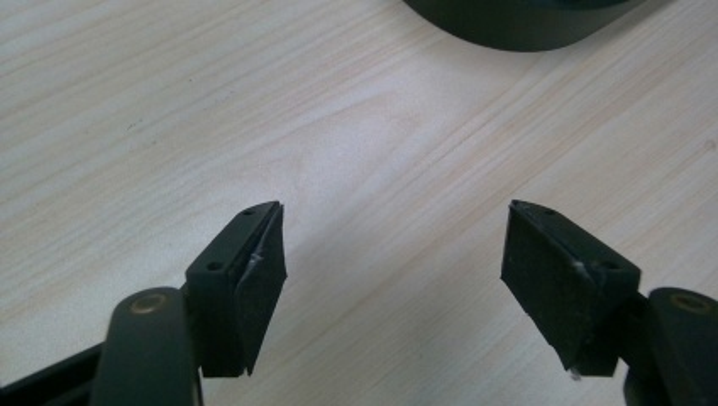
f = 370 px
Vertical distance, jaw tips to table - 1.5 in.
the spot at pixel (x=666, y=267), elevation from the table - 0.0 in.
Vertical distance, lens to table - 5.9 in.
